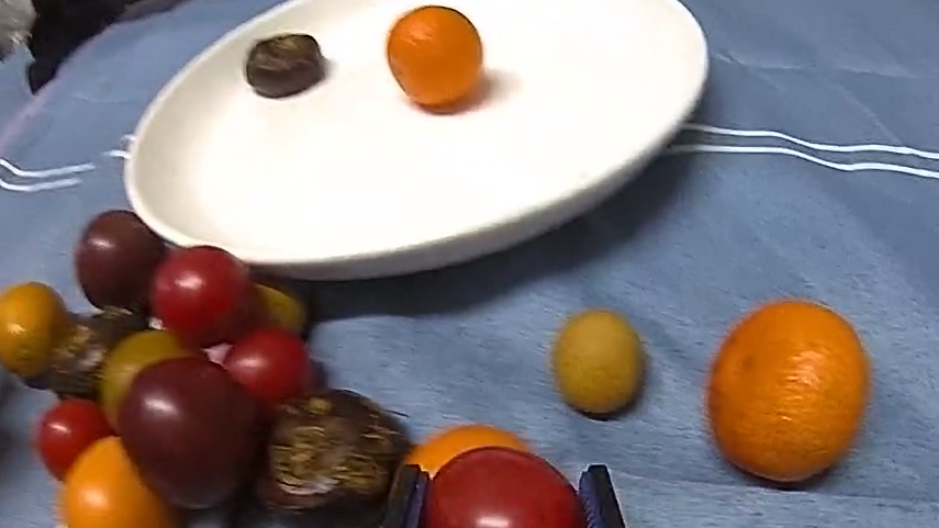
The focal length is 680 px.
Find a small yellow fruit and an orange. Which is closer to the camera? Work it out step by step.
Small yellow fruit: pixel (596, 357), depth ≈ 17.5 cm
Orange: pixel (791, 372), depth ≈ 14.2 cm
Depths: 14.2 < 17.5
Closer: orange
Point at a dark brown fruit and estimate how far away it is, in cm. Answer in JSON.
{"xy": [284, 65], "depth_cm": 31.3}
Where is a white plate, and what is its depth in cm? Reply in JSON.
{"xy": [339, 179], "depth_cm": 26.9}
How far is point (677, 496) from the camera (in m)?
0.162
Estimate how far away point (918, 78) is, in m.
0.271
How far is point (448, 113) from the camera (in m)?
0.290
